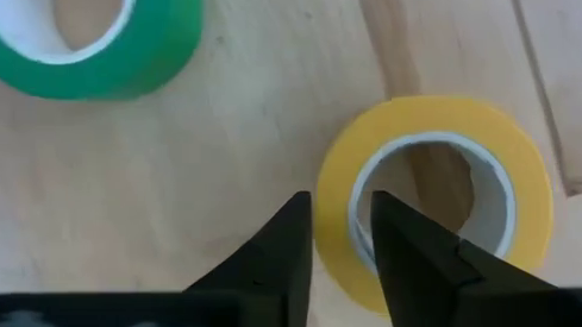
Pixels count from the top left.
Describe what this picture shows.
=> A dark gripper is positioned at a yellow roll of tape, with a green roll of tape partly in view at the upper left.
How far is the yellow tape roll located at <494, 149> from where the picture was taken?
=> ~9.3 cm
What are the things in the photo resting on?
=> They are resting on a light-colored wooden surface.
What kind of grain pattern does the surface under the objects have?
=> Wood
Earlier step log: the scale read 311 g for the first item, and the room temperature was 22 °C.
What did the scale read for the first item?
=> The scale read 311 g for the first item.
